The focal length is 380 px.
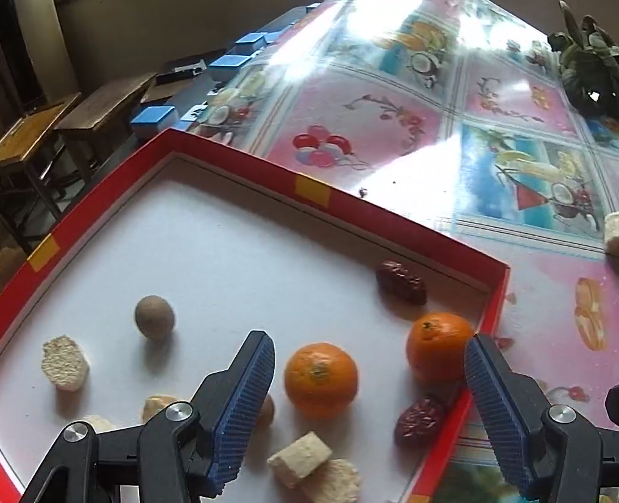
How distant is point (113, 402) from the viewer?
6.70 inches

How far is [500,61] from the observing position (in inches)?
14.77

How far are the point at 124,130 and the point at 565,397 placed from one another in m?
1.644

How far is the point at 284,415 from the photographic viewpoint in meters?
0.166

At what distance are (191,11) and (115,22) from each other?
0.416m

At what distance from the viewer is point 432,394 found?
15.8 cm

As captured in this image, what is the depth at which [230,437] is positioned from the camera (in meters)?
0.081

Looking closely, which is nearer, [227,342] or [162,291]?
[227,342]

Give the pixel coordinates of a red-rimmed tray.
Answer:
[495,291]

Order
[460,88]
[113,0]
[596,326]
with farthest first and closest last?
[113,0], [460,88], [596,326]

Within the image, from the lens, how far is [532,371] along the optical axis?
17.0 cm

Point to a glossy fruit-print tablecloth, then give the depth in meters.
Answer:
(526,170), 0.270 meters

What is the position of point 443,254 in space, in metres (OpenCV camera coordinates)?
(0.075, 0.002, 0.201)

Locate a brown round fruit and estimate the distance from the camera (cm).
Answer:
[154,317], 17.9 cm

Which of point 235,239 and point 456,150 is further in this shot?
point 456,150

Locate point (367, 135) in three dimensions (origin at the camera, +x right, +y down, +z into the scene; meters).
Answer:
(0.046, -0.096, 0.298)

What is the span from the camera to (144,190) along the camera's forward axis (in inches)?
10.43

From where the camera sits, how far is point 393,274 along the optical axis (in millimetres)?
195

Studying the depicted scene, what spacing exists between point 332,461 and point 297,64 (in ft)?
1.071

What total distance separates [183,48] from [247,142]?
1.383m
